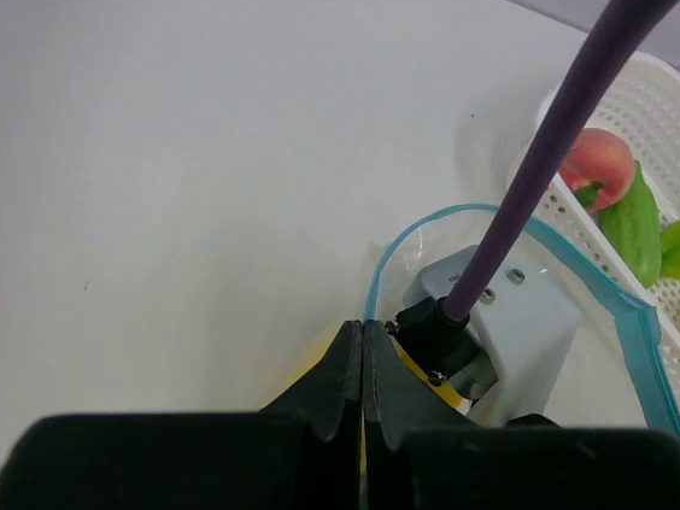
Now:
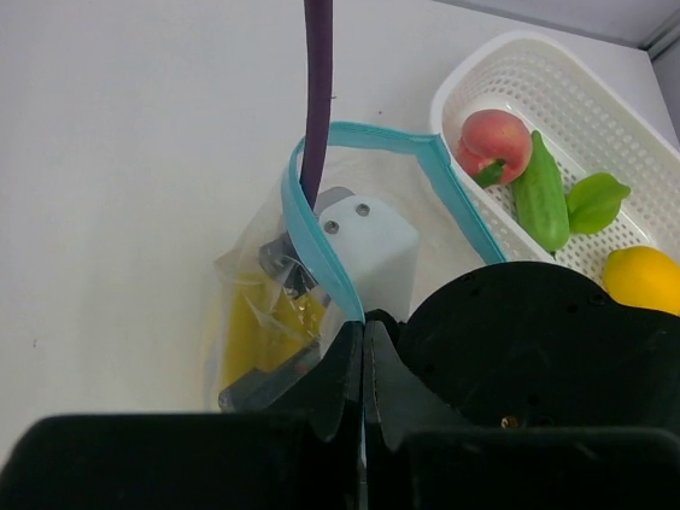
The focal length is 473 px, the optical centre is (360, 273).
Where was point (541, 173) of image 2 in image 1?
[638, 204]
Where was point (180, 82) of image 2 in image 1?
[277, 49]
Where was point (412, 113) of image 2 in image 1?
[507, 119]
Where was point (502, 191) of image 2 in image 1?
[588, 218]
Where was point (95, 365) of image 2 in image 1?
[145, 320]
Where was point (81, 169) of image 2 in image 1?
[165, 117]
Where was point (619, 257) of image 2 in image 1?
out of view
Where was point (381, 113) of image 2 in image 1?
[474, 117]
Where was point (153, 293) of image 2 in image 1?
[216, 256]
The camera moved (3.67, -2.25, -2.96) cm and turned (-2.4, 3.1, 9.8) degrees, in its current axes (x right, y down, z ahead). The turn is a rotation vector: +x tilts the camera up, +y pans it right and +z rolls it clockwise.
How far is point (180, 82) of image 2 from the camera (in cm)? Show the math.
Same point in image 1: (277, 49)
Lens distortion: small
With the camera's turn undone = (277, 49) rotated by (2.4, -3.1, -9.8) degrees = (208, 42)
Parallax in y = 42 - 82 = -40 px
Pixels from centre = 42 - 273 = -231 px
Depth = (focal length * move down - pixels from centre * move ahead) / parallax = (473 * (-2.25) - (-231) * (-2.96)) / (-40) = (-1064.25 - 683.76) / (-40) = -1748.01 / (-40) = 43.7 cm
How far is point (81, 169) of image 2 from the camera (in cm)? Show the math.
Same point in image 1: (165, 117)
Lens distortion: small
With the camera's turn undone = (165, 117) rotated by (2.4, -3.1, -9.8) degrees = (105, 130)
Parallax in y = 130 - 169 = -39 px
Pixels from centre = 130 - 273 = -143 px
Depth = (focal length * move down - pixels from centre * move ahead) / parallax = (473 * (-2.25) - (-143) * (-2.96)) / (-39) = (-1064.25 - 423.28) / (-39) = -1487.53 / (-39) = 38.1 cm
